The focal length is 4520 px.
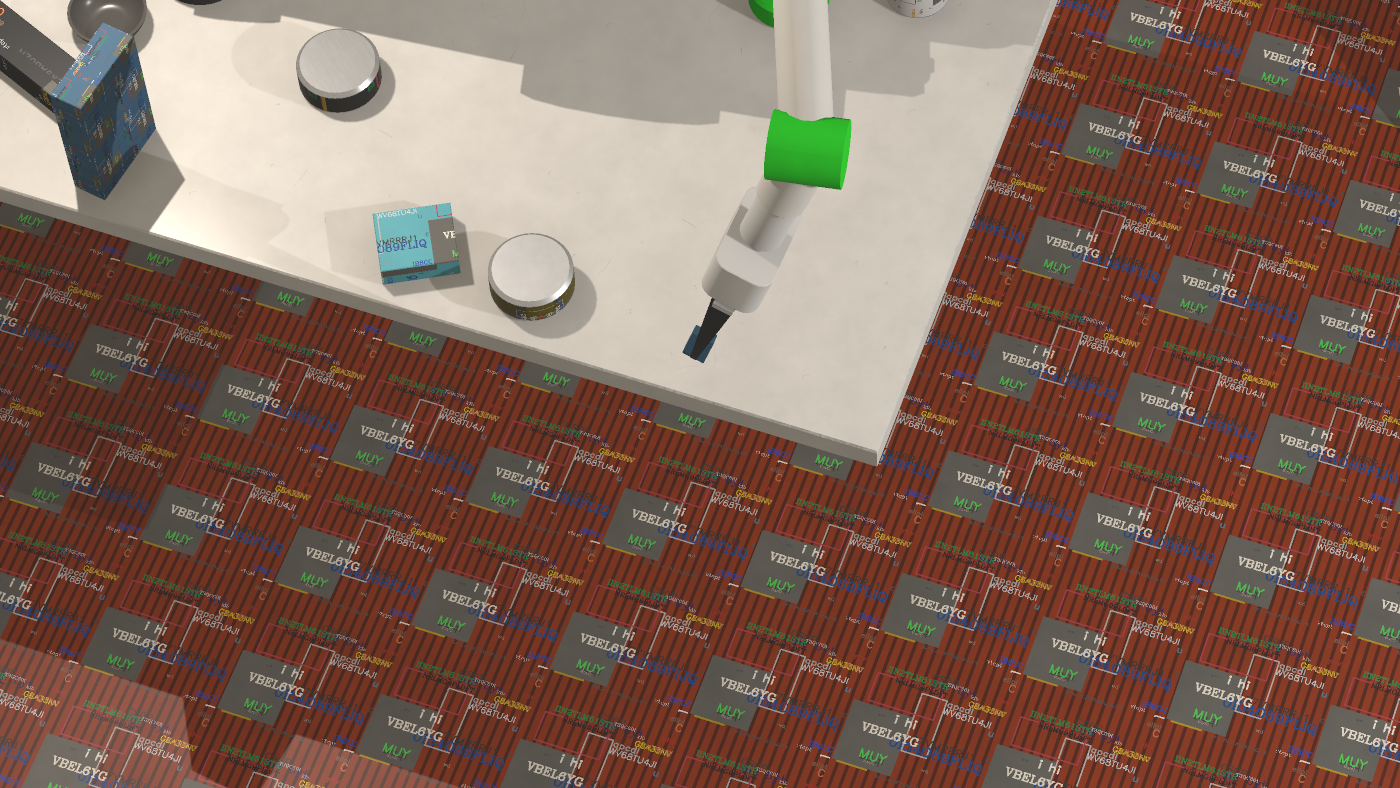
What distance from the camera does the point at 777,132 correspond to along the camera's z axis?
4033 millimetres

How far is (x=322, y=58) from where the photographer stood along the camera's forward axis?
4.585 m

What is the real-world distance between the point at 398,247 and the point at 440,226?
47mm

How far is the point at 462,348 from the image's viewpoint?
5.160m

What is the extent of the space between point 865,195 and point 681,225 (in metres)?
0.187

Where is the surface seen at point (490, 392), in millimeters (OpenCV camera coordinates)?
(-238, -2, 5131)

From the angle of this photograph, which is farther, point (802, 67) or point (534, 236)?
point (534, 236)

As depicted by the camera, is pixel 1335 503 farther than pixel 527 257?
Yes

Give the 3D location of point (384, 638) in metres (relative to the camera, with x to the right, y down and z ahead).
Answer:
(-0.348, 0.270, 4.981)

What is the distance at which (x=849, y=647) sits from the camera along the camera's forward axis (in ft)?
16.275

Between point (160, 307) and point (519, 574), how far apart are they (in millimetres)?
548

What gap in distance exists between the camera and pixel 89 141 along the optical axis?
445.3cm

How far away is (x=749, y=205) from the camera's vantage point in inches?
164.37

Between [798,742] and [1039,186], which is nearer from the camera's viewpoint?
[798,742]

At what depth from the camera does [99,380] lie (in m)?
5.152

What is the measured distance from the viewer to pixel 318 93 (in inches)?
179.82

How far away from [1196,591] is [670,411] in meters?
0.627
